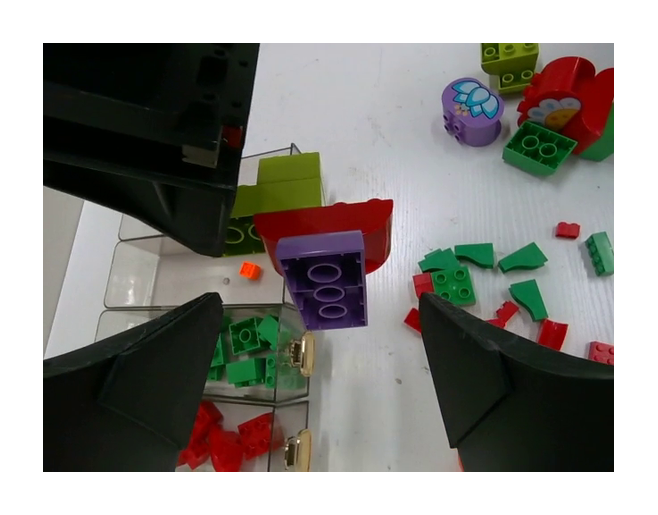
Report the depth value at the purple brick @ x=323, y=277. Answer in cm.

14.6

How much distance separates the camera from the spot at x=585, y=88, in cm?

27.2

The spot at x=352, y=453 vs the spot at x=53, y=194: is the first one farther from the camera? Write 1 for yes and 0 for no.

0

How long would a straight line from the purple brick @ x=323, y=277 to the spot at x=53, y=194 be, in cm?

54.2

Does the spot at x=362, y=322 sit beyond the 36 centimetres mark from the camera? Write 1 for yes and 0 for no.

0

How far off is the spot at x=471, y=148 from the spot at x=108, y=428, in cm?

35.8

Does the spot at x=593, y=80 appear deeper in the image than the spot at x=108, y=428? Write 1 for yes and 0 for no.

1

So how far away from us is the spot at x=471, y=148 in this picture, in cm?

34.2

